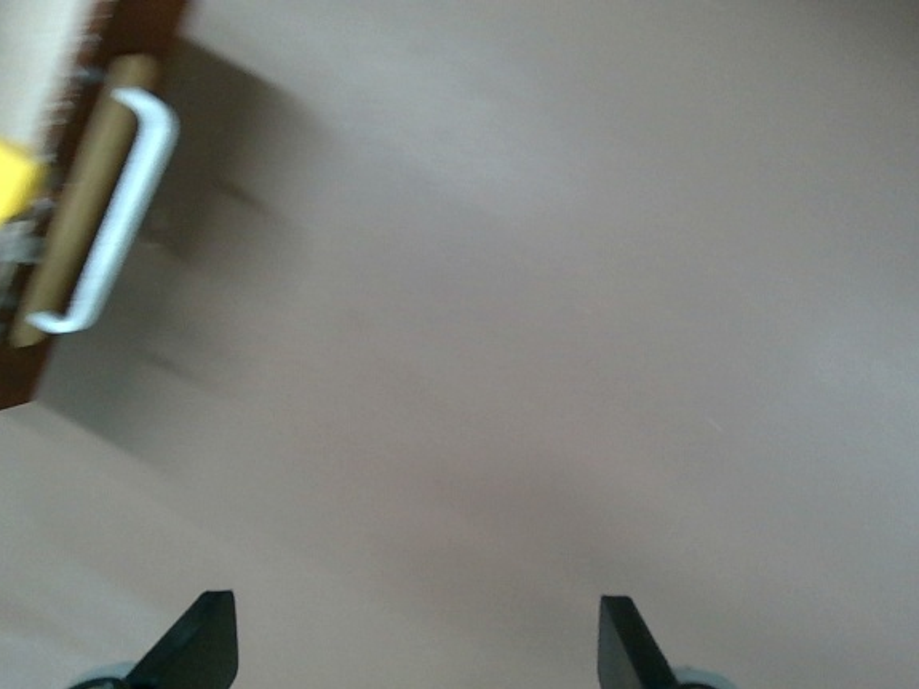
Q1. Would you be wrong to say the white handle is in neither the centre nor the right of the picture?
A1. No.

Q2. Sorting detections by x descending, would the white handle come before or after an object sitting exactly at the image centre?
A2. After.

